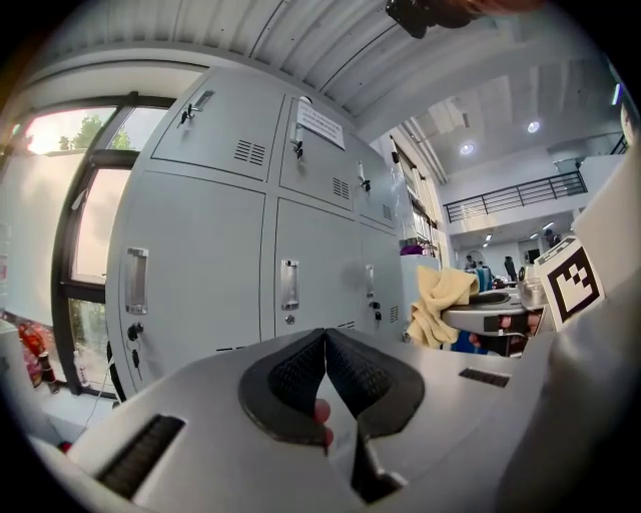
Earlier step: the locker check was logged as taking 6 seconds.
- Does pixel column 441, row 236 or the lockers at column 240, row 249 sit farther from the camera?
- pixel column 441, row 236
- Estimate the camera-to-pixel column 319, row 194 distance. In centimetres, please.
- 40.9 cm
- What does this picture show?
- It shows a gripper with black jaws in front of a bank of light-grey metal lockers in a bright indoor space.
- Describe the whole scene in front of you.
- A bank of light-grey metal lockers with silver handles and keys in some locks stands ahead, with a dark-framed window to the left. To the right, a yellowish cloth hangs by a cluttered work area with a black-and-white square marker nearby. Behind that is a large white room with ceiling lights and an upper level with a dark railing.
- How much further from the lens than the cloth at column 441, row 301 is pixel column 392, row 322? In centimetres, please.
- 39.7 cm
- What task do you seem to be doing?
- Possibly opening or closing a locker
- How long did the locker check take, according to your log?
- The locker check took 6 seconds.
